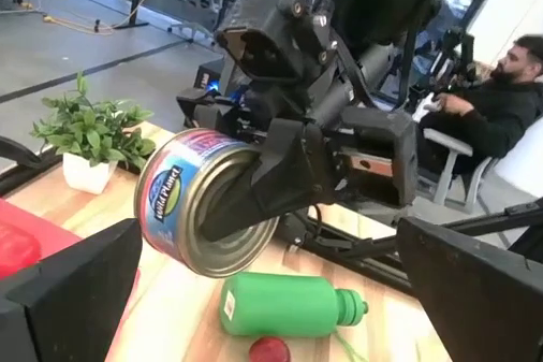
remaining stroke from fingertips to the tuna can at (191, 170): 0.073 metres
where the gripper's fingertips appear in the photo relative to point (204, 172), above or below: below
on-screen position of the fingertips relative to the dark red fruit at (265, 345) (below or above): above
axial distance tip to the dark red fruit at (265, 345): 0.194 metres
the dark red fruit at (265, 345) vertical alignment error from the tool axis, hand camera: down by 0.251 metres
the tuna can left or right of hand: left
